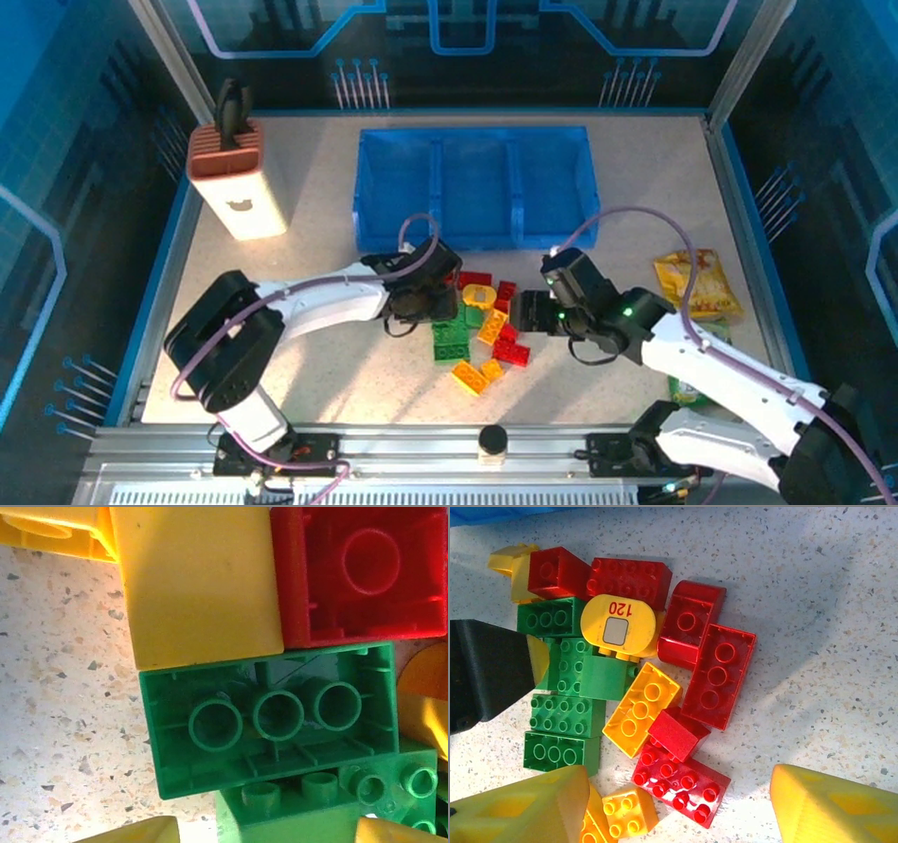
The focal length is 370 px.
Prompt: Give me the fingertip distance to the upturned green brick at pixel x=271, y=722.
Response: 0.029m.

